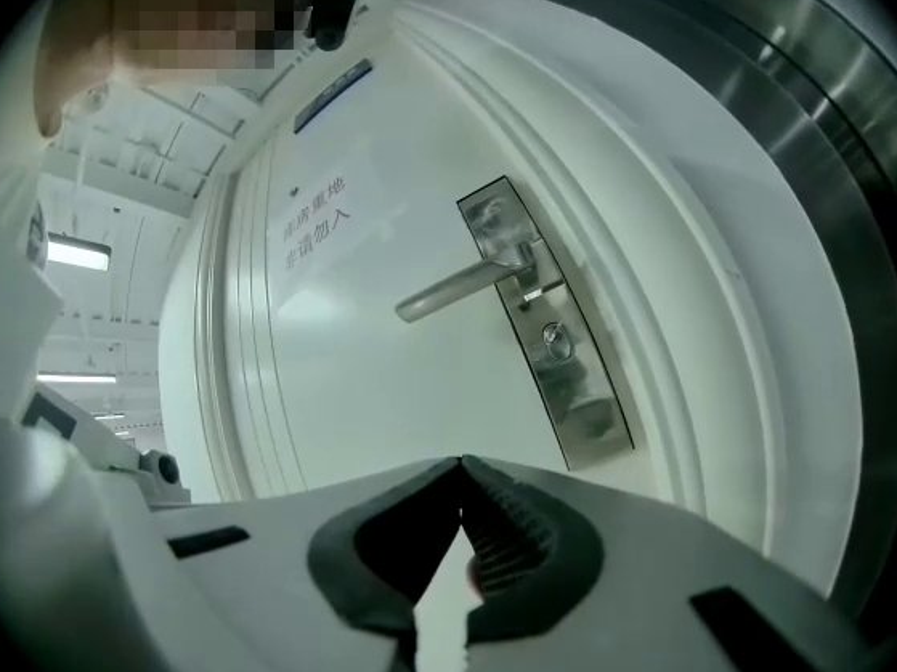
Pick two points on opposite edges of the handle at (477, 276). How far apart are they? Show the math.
Physical size ≈ 13.0 cm
Opposite edges: (397, 314), (531, 252)
Size in the image = √((531 − 397)² + (314 − 252)²) = 148 px
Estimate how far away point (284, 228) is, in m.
0.432
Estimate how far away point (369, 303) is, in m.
0.320
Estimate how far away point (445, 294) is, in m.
0.210
